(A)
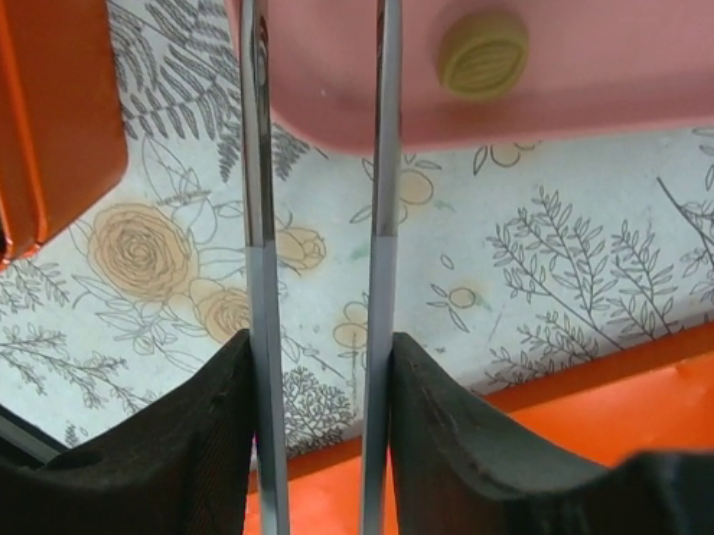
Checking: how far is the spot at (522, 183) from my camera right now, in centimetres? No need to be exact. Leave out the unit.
19

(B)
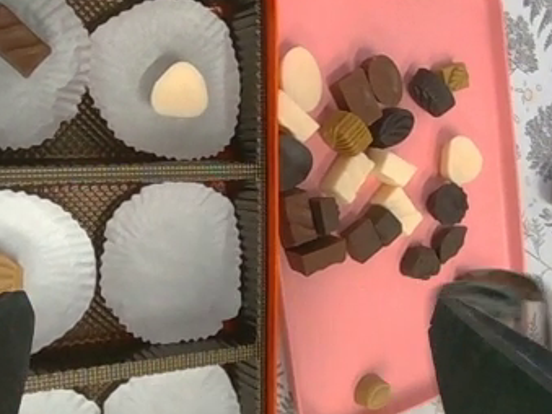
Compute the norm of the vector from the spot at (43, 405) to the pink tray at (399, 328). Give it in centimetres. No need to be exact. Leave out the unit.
26

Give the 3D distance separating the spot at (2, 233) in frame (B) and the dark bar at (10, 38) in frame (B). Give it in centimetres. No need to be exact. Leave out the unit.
10

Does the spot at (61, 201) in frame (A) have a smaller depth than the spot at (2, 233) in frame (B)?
yes

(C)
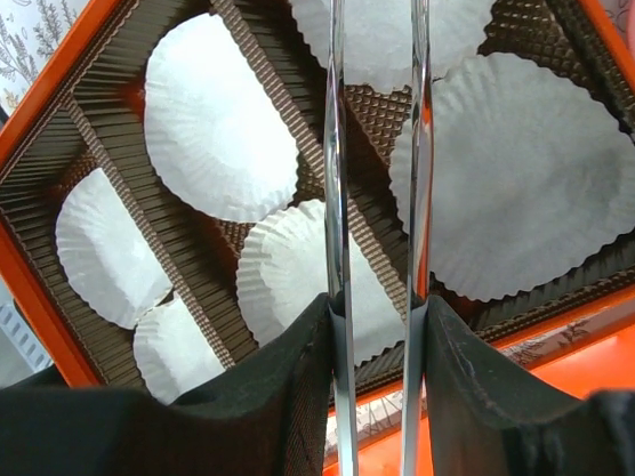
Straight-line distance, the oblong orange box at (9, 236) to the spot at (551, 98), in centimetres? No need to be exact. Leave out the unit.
31

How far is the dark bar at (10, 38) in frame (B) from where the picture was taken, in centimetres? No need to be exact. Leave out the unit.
35

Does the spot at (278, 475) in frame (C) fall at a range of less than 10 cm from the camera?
yes

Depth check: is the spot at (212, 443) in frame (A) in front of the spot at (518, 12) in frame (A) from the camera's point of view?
yes

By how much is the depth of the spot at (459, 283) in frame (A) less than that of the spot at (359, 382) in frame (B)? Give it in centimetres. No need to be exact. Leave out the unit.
29

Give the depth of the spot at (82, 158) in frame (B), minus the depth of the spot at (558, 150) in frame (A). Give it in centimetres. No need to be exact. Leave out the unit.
19

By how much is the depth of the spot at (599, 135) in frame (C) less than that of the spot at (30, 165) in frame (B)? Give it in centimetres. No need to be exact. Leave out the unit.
19

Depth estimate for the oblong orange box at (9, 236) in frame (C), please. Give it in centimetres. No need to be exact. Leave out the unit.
32

